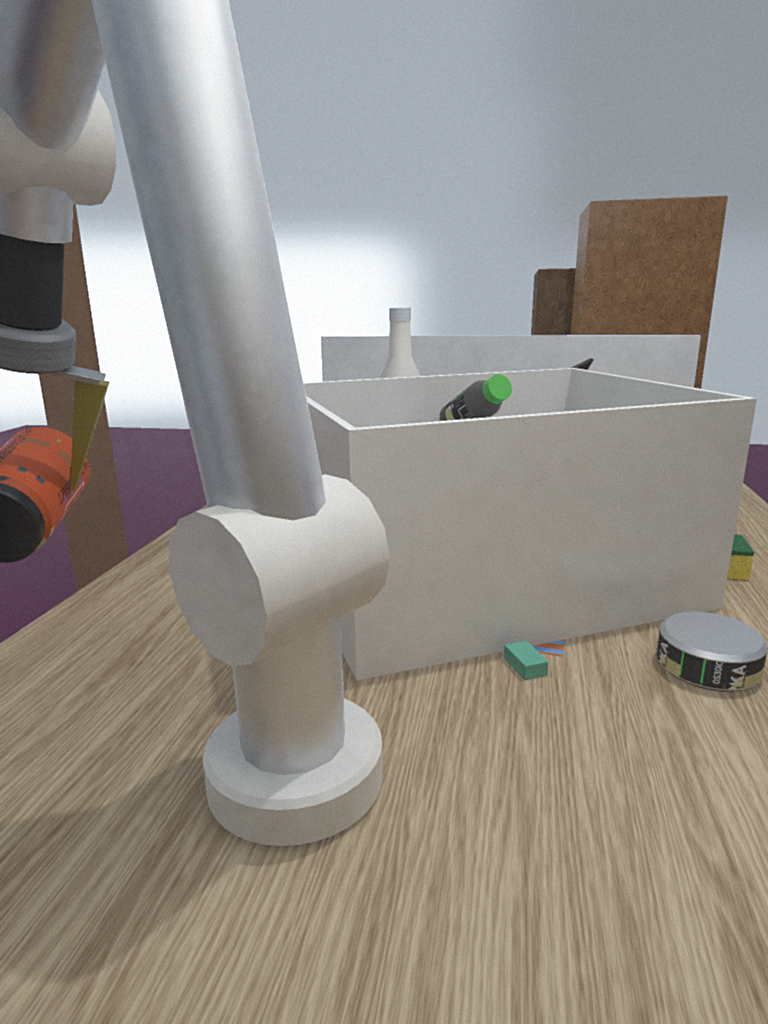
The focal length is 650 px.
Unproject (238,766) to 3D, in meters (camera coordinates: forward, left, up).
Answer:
(0.413, 0.092, -0.162)

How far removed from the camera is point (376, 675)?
22.46 inches

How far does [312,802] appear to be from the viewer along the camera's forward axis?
15.22 inches

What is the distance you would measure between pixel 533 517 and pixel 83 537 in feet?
7.159

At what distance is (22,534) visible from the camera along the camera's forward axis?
0.597 m

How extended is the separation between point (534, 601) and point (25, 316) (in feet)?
1.666

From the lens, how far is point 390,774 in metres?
0.454

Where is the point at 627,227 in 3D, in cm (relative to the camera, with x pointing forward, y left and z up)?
(218.4, -81.8, 95.6)

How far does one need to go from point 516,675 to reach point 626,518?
180mm

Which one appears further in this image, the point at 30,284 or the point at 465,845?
the point at 30,284

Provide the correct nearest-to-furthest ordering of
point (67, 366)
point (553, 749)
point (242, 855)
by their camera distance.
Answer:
point (242, 855), point (553, 749), point (67, 366)

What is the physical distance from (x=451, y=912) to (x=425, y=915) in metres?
0.014

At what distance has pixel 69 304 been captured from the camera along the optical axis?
2.101 metres

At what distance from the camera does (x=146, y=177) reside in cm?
33.4

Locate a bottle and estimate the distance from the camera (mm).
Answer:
[478,399], 733 mm

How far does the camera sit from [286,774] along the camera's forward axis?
40.5 centimetres

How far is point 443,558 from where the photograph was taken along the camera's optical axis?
1.826 ft

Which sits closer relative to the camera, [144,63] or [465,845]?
[144,63]
